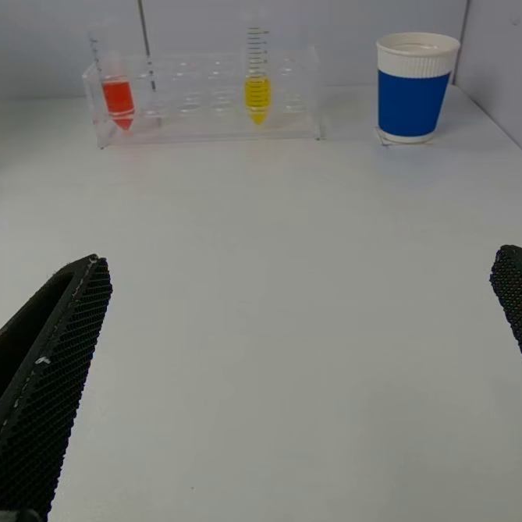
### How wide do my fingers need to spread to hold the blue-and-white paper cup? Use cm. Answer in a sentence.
It's about 6.2cm across.

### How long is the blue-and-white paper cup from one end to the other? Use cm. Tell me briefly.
Around 10.7cm long.

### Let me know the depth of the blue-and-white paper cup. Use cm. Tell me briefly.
Depth: 45.4cm.

